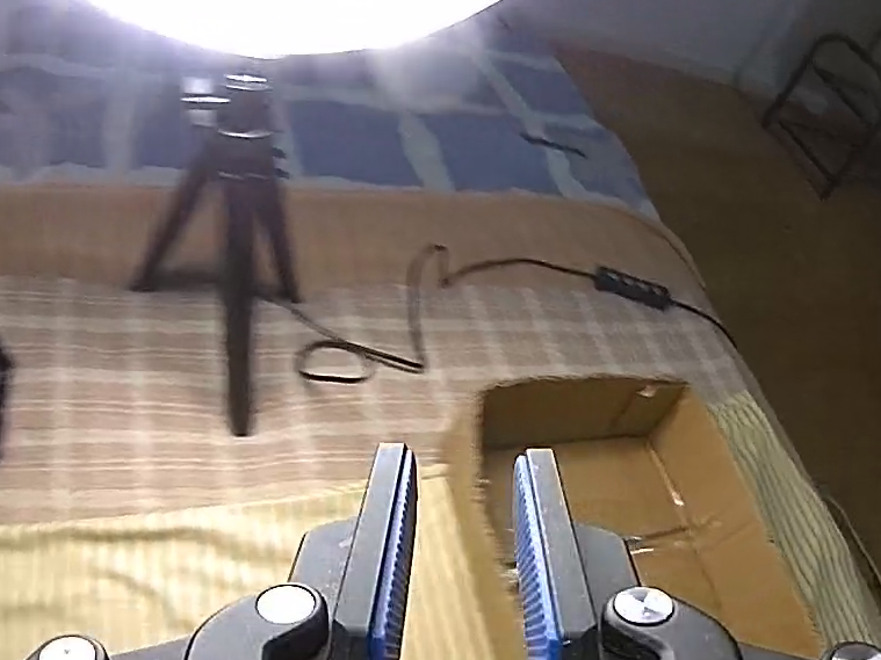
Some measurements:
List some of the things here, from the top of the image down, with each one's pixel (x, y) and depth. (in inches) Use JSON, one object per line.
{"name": "black tripod", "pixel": [239, 153], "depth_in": 12.9}
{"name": "black power cable", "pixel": [369, 360], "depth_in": 18.4}

